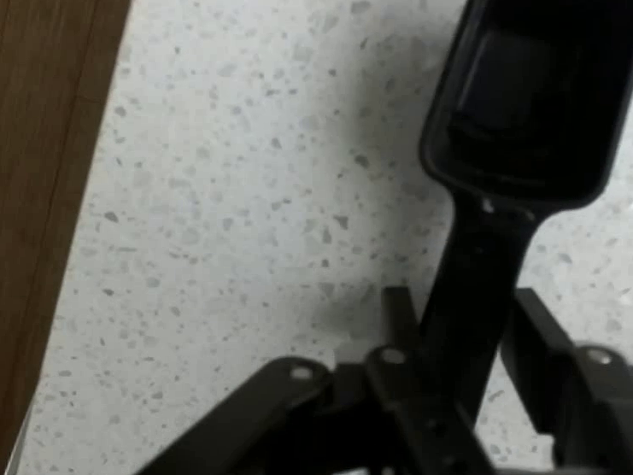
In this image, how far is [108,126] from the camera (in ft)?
0.561

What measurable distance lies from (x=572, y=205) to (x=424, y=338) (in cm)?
4.9

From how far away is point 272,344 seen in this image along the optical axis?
180 mm

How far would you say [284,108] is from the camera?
0.167 m

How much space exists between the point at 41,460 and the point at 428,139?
0.488ft

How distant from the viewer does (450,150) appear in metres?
0.149

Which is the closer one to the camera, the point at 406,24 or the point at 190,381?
the point at 406,24

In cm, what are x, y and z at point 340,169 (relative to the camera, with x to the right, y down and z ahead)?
(0.7, -1.8, 16.9)

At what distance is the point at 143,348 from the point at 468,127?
0.109 m

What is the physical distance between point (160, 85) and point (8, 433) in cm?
128.9

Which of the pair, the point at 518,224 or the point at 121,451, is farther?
the point at 121,451

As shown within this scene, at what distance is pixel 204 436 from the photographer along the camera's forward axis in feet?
0.329

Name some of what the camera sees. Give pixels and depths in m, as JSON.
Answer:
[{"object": "black measuring cup", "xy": [519, 159], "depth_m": 0.149}, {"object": "tabletop", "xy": [263, 167], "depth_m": 0.170}]

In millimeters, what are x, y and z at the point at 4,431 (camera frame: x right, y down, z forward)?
(-611, 383, 1245)

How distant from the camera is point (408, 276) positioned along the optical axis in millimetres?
173

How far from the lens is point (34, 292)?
1.194 metres

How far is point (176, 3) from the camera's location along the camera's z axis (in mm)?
164
